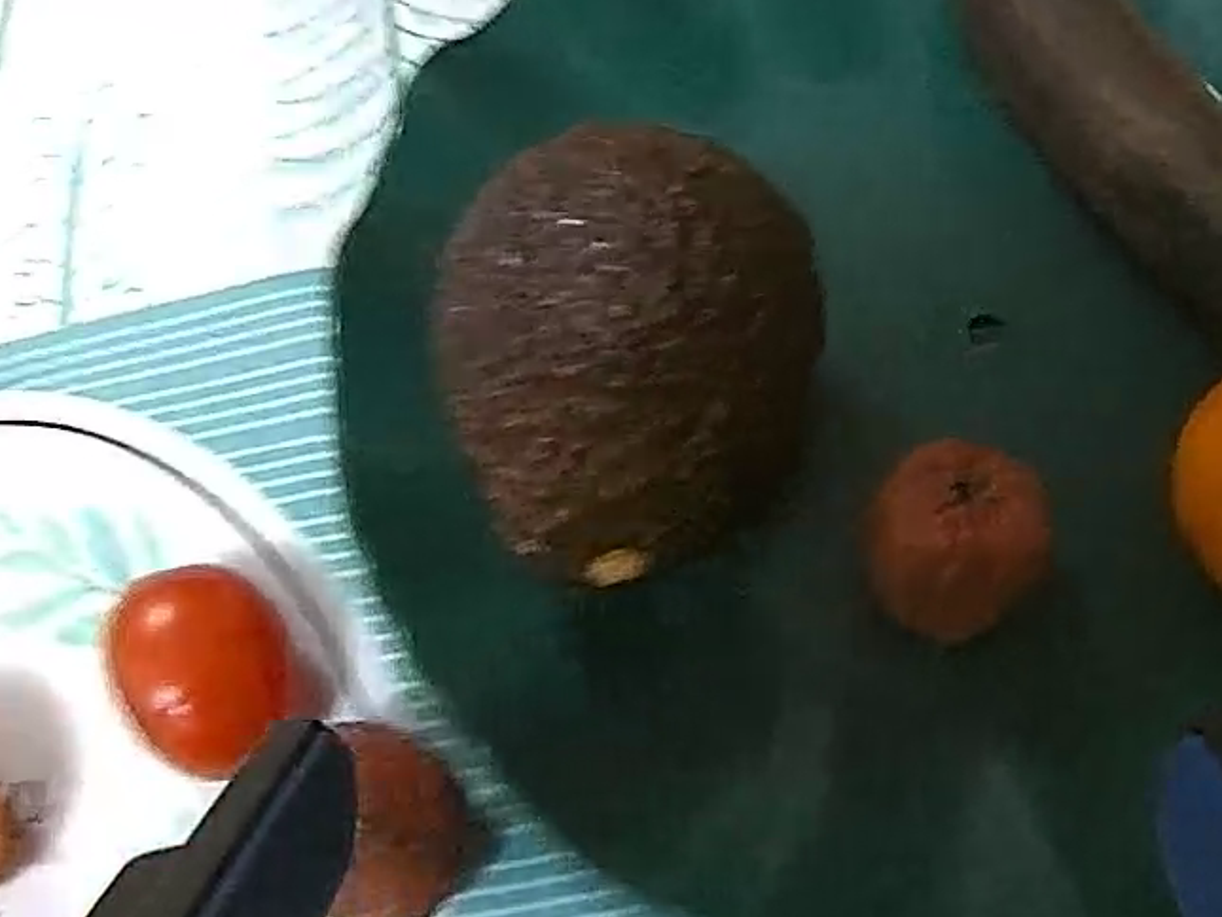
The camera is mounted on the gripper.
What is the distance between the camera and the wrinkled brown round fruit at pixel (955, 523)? 0.174 metres
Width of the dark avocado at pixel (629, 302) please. 0.058 metres
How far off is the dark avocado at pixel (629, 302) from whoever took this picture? 0.157 metres
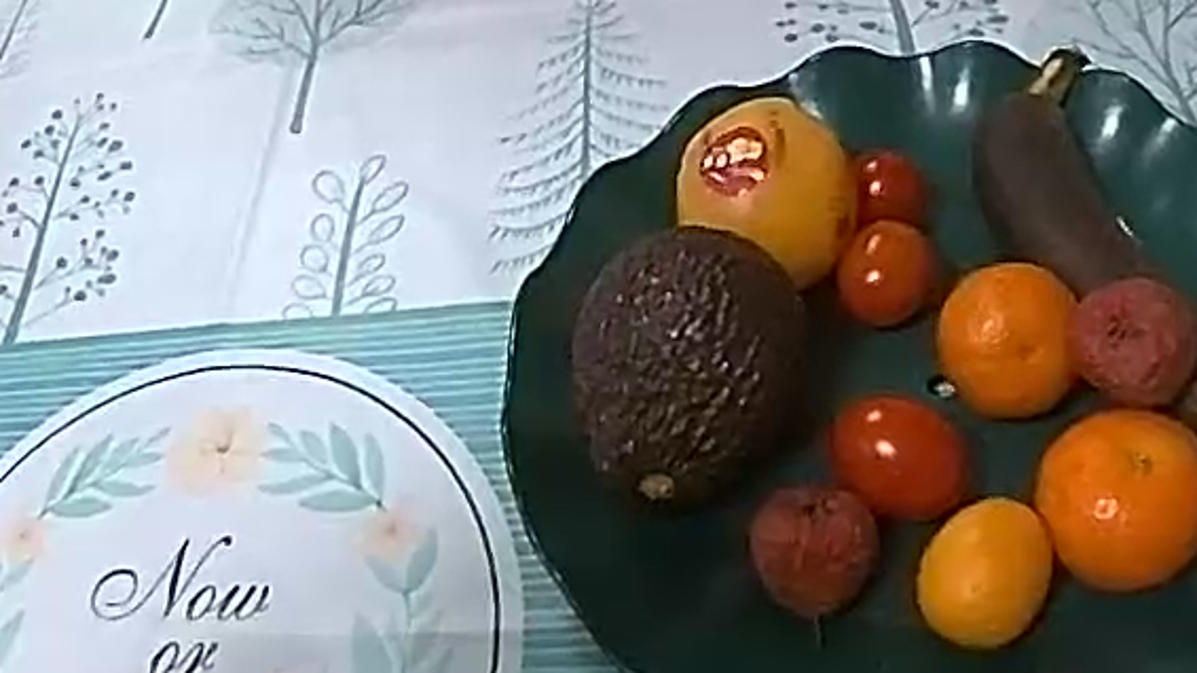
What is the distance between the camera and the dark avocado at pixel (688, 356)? 0.310 metres
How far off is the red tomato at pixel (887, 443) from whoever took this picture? 0.316 metres
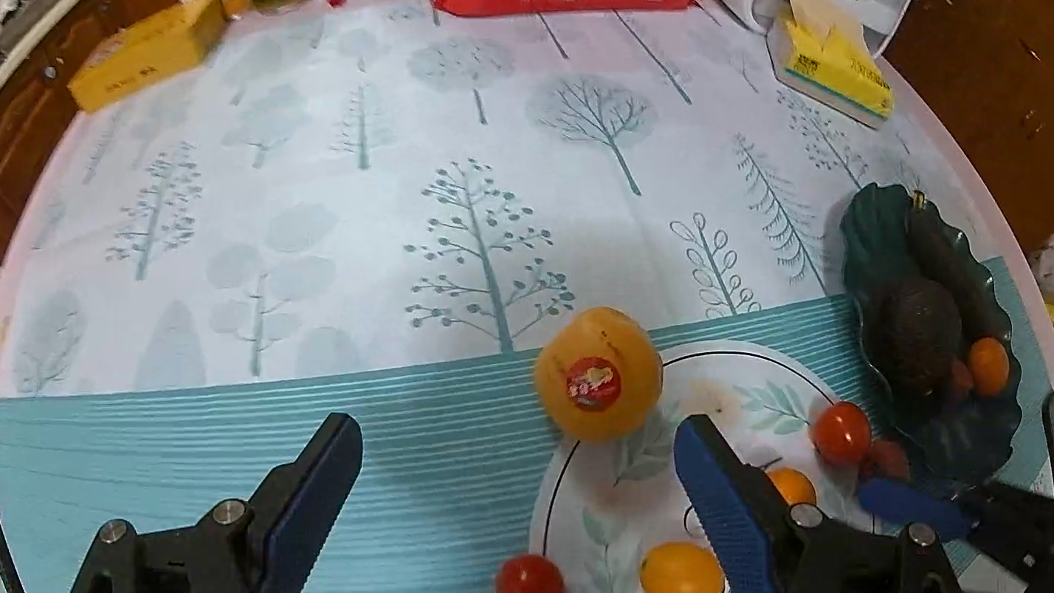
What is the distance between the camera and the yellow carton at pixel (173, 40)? 0.298 metres
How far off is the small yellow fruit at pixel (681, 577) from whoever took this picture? 0.145 metres
